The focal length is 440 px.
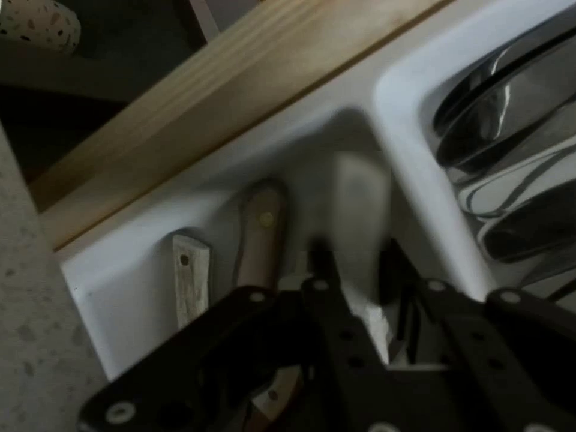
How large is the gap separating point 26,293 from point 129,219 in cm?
9.7

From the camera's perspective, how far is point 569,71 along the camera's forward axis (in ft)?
0.497

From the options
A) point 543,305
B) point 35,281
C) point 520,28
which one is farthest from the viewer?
point 520,28

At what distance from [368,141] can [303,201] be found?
3.7 cm

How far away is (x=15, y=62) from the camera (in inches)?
5.60

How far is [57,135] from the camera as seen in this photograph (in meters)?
0.165

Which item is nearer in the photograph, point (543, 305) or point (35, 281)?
point (35, 281)

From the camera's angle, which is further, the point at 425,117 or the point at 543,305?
the point at 425,117

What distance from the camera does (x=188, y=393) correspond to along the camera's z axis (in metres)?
0.086

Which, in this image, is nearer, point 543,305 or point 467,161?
point 543,305

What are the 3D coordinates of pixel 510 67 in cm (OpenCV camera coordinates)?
(7.7, -5.2, 15.7)

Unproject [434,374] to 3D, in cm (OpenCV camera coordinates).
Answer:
(3.1, 3.4, 9.5)

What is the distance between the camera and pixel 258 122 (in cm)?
16.0

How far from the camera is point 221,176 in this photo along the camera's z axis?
0.178m

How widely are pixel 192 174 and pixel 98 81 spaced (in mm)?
54

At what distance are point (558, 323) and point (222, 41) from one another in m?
0.113

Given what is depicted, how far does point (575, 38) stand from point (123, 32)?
487 mm

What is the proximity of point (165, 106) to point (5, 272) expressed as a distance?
64 mm

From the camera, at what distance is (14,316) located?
87 mm

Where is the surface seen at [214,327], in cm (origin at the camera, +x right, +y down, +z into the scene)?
(-1.8, 2.7, 10.5)

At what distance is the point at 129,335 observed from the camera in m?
0.240

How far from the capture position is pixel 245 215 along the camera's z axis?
0.633 feet

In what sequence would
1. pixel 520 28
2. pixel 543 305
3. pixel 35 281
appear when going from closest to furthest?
pixel 35 281 < pixel 543 305 < pixel 520 28
